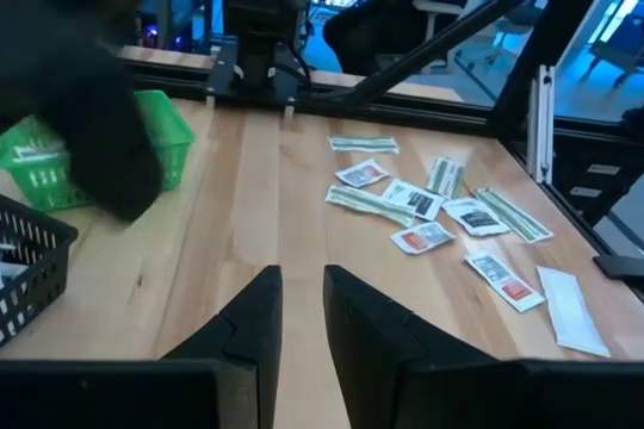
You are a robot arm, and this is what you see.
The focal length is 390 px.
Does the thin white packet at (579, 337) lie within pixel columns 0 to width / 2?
No
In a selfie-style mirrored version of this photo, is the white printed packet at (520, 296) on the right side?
No
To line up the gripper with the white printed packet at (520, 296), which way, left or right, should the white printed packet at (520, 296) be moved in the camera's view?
Left
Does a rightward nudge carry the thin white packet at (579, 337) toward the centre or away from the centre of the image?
Away from the centre
